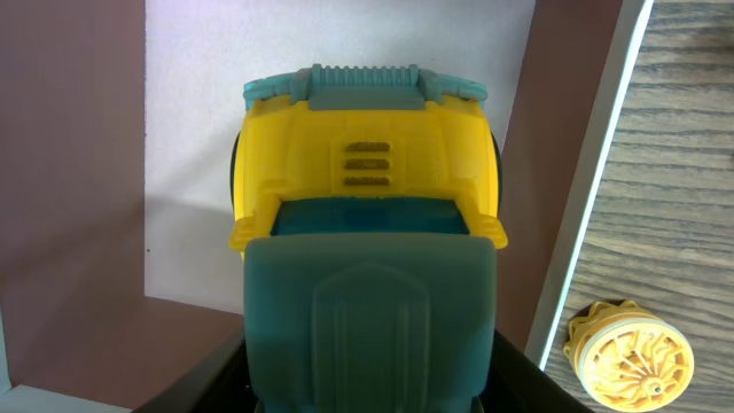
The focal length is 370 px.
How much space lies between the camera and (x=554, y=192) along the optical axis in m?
0.12

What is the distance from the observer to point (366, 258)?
2.26 inches

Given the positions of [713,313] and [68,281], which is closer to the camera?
[68,281]

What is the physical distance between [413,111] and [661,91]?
0.563 feet

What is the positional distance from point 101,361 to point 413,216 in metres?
0.17

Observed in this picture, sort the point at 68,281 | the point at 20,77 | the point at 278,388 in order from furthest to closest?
the point at 68,281, the point at 20,77, the point at 278,388

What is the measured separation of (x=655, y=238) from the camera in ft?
0.62

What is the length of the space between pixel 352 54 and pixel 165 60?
0.10m

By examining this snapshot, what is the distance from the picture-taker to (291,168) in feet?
0.22

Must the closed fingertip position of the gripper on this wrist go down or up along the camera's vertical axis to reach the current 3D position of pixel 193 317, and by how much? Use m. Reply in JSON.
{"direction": "down", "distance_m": 0.029}

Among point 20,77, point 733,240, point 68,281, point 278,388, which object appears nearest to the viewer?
point 278,388

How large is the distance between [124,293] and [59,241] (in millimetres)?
58

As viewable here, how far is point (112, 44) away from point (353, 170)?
0.17 meters

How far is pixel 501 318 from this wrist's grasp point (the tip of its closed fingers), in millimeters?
71

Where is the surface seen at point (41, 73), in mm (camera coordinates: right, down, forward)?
(-121, -49, 138)

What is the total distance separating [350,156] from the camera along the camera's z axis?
66mm

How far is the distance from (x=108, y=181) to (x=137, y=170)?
2.1 centimetres

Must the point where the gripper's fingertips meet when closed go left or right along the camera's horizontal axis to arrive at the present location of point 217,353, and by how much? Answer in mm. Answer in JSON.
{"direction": "left", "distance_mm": 29}

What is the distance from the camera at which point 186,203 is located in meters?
0.21

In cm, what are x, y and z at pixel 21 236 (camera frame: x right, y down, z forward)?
(-13.0, 1.2, 14.0)

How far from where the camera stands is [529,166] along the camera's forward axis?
143 mm

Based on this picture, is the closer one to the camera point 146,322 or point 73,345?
point 73,345

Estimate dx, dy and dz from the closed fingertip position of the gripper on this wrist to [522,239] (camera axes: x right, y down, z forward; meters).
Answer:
(0.059, -0.022, 0.042)

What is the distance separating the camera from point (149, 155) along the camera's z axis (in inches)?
8.03

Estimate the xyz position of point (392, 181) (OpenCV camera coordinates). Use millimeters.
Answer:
(5, -4, 66)

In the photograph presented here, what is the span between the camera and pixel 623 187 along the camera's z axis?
0.18 m
